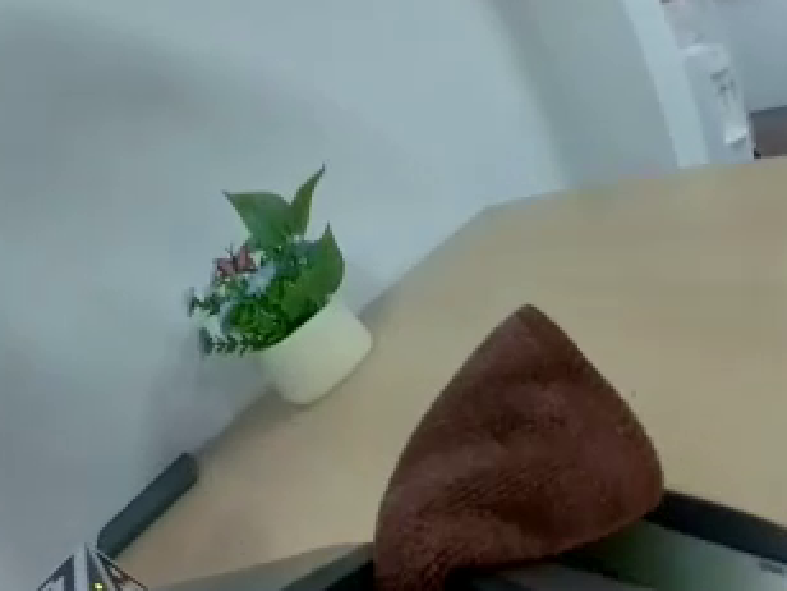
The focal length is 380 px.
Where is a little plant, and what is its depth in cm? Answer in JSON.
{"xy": [274, 282], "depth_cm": 36.7}
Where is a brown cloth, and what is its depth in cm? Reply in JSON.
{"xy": [530, 459], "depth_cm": 9.2}
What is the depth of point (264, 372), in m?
0.422
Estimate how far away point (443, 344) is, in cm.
39.0
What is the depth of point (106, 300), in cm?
39.0
